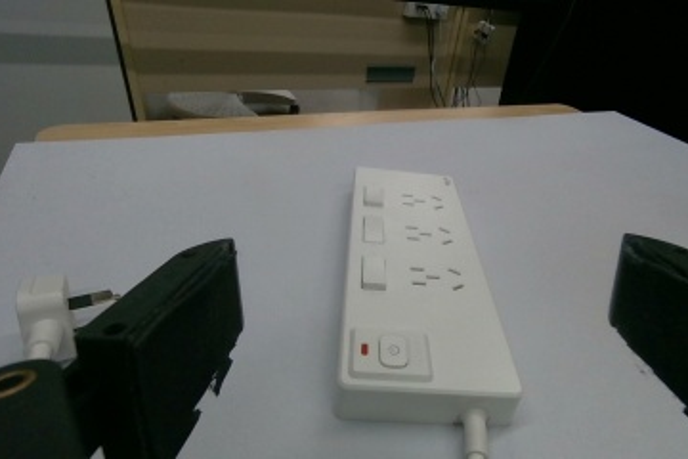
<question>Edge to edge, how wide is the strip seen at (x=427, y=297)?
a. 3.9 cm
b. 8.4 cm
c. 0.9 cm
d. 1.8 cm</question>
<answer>b.</answer>
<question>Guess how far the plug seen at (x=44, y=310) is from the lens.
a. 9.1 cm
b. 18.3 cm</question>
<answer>b.</answer>
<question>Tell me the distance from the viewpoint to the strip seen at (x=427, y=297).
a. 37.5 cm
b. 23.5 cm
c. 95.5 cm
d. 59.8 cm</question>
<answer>b.</answer>
